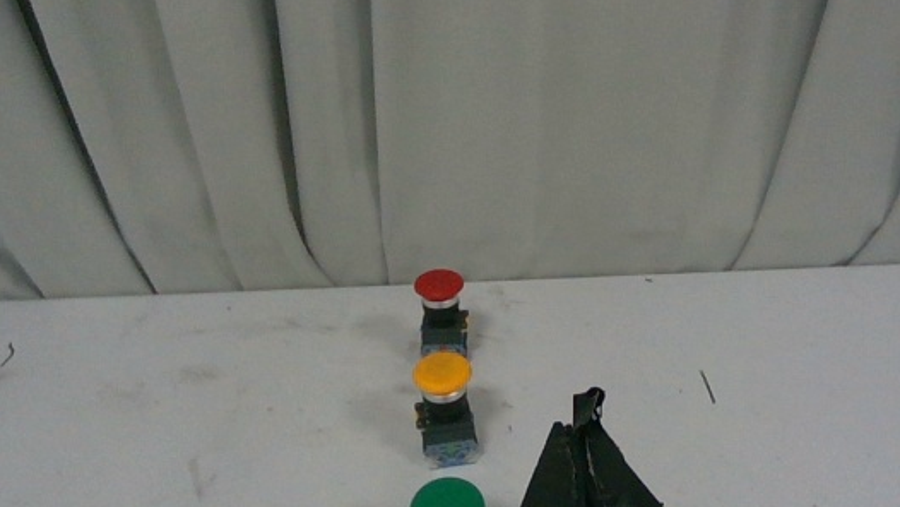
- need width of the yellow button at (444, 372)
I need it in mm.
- approx. 37 millimeters
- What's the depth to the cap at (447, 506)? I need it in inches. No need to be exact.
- approx. 14 inches
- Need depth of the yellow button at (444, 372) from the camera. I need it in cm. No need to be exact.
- approx. 44 centimeters
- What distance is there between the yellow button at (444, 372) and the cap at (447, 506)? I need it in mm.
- approx. 107 millimeters
